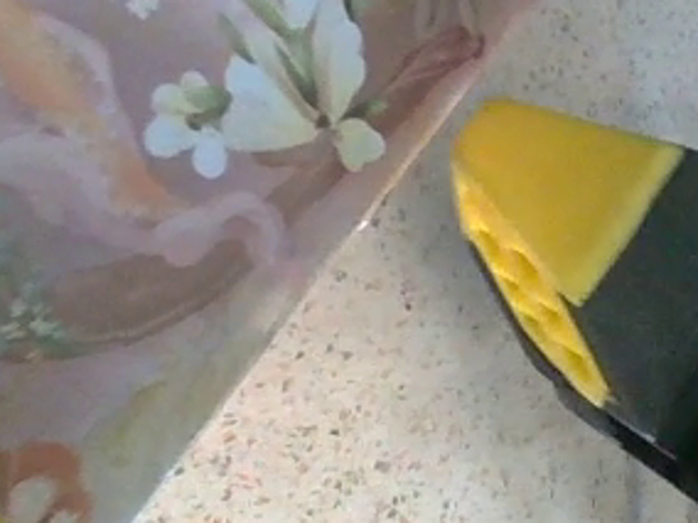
measured depth of the spot at (x=291, y=77): 4.8 inches
the spot at (x=659, y=325) range from camera: 7.0 inches
the spot at (x=416, y=487) camera distance: 10.8 inches
3D distance between the spot at (x=8, y=440) and the spot at (x=416, y=487): 7.5 inches
